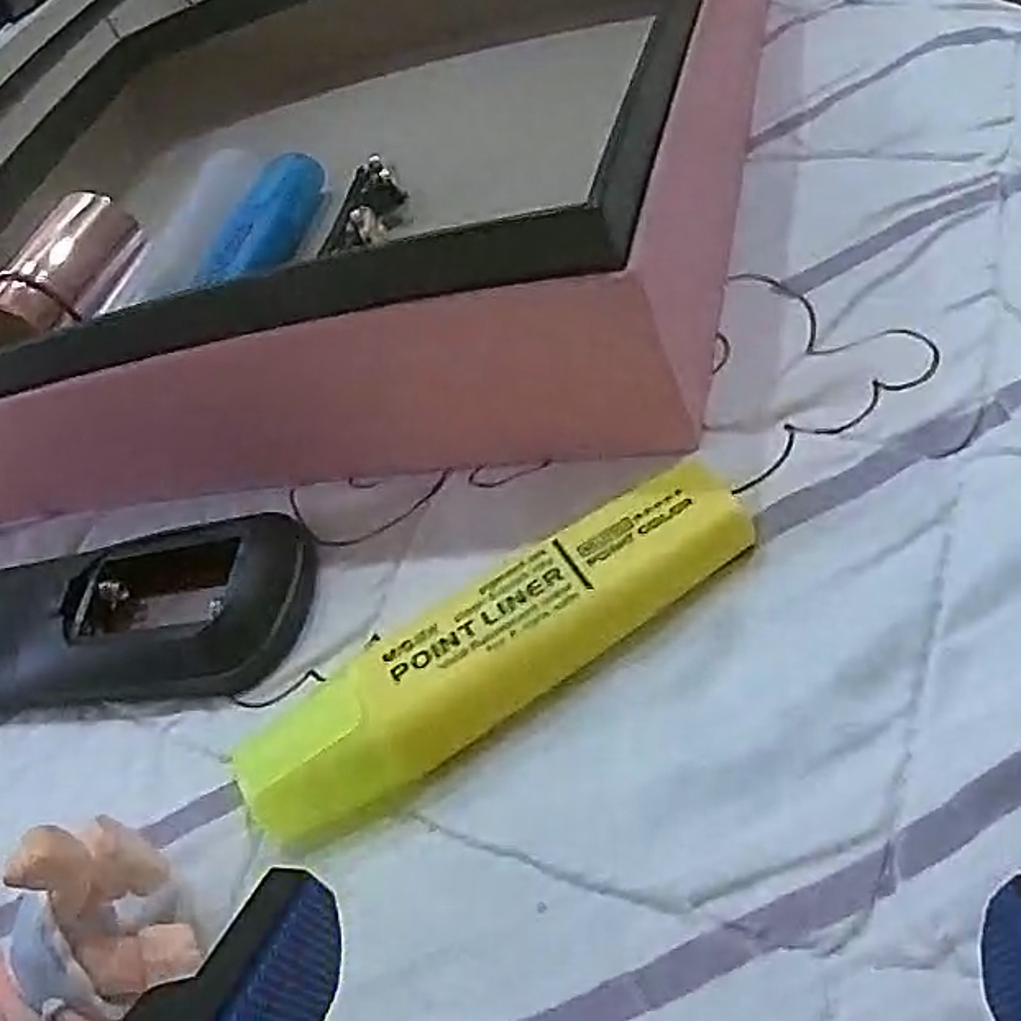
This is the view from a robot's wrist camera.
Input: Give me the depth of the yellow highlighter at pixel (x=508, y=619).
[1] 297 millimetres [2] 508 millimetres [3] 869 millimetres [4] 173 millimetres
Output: 4
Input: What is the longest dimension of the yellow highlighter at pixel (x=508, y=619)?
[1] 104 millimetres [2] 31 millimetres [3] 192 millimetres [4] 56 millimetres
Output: 1
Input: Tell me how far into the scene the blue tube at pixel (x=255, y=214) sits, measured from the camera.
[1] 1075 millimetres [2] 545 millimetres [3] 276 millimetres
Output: 3
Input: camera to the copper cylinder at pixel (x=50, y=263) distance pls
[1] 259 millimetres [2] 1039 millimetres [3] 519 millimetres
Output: 1
